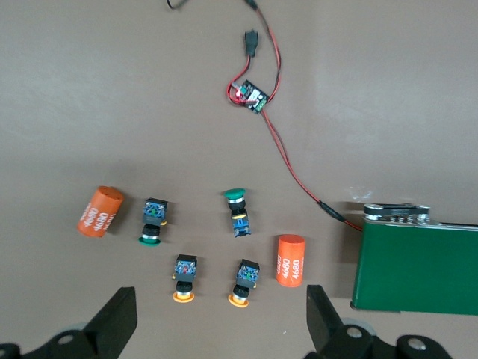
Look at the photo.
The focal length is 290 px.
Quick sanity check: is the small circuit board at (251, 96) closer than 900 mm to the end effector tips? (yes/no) yes
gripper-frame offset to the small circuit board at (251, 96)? 26 mm to the right; 176 mm up; 331 mm forward
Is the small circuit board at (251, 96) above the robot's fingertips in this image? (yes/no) yes
